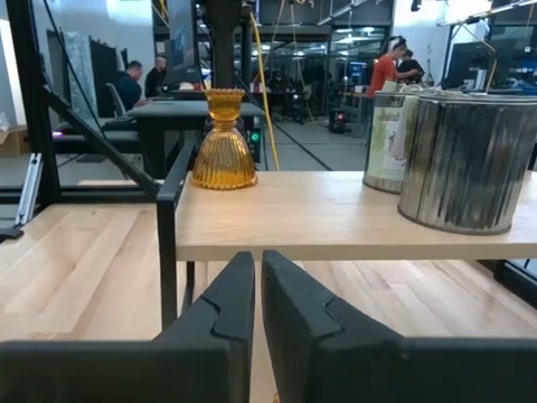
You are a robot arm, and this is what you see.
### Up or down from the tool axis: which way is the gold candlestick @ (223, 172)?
down

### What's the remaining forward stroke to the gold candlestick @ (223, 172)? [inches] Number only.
9.8

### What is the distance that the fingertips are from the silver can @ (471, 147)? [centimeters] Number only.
20.8

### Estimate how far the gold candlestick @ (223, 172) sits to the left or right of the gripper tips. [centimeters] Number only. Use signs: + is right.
-1.3

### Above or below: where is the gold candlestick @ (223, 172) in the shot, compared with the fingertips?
above

